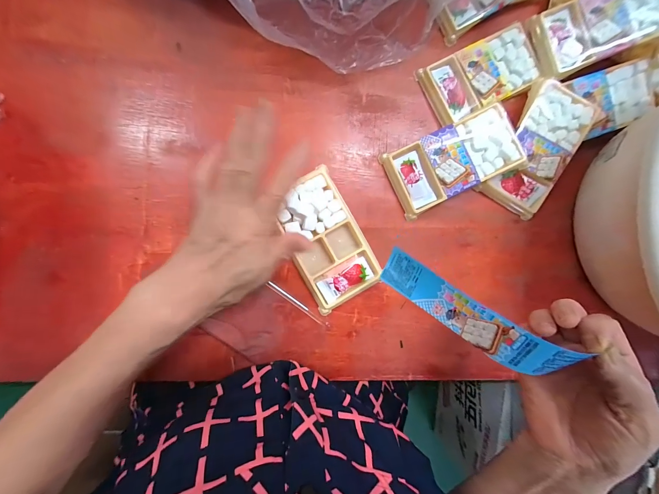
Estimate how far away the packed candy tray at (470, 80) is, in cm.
31.1
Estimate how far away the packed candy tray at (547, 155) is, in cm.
31.1
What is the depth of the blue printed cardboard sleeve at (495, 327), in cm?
21.9
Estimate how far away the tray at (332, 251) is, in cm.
28.8
